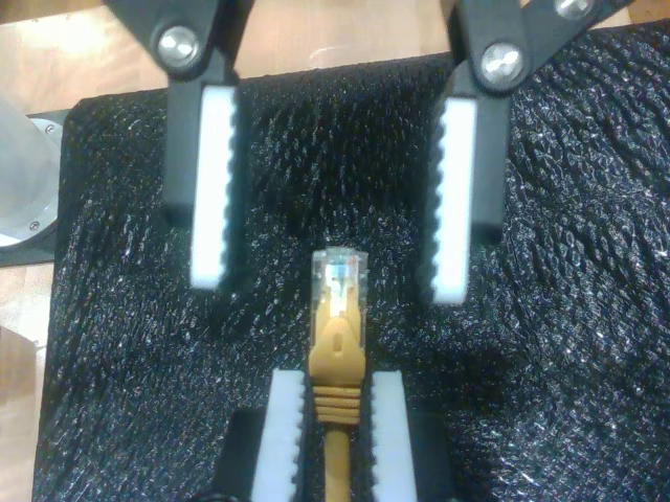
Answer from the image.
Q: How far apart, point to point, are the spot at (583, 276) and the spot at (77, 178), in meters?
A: 0.351
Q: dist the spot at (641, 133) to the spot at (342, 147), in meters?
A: 0.192
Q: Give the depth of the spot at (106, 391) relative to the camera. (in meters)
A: 0.413
